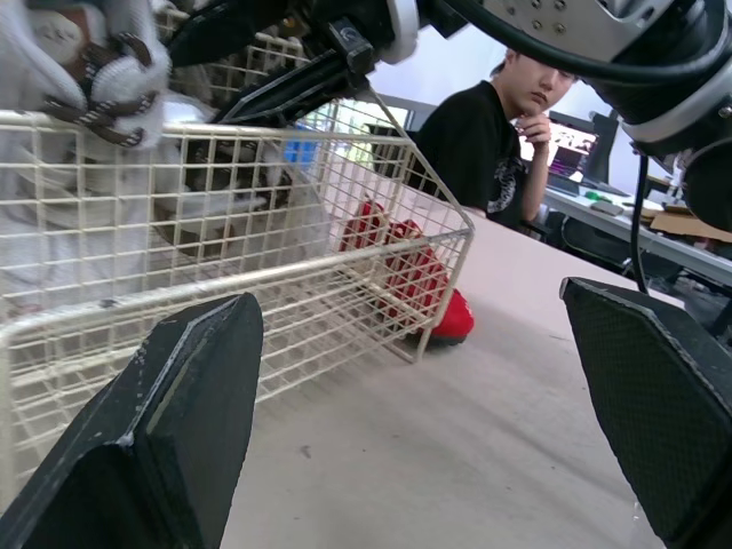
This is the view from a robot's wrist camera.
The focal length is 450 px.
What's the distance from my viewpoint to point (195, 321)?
7 centimeters
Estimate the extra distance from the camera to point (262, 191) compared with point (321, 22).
5 centimeters
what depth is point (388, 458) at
24 centimeters
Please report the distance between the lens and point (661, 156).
25 centimeters
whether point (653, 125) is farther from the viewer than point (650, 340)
Yep
